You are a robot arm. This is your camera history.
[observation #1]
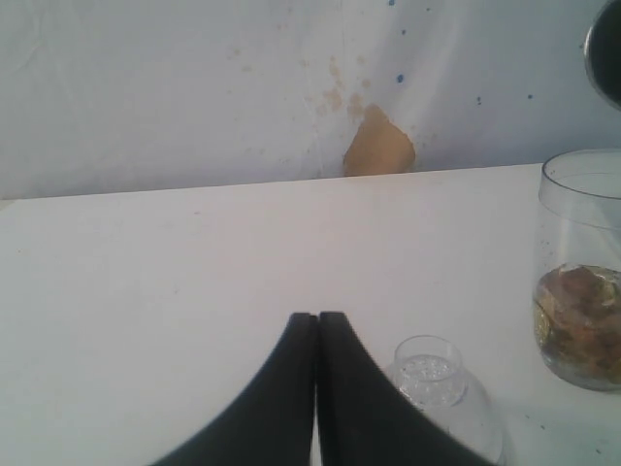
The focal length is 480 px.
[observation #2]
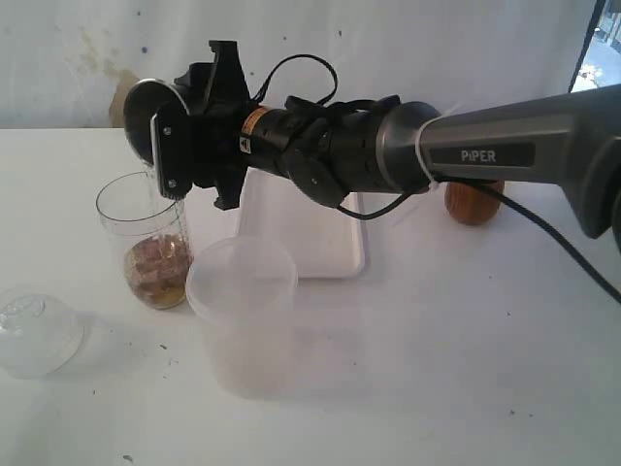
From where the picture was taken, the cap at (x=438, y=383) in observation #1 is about 0.291 metres away.
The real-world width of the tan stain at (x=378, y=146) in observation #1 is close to 0.081 metres.
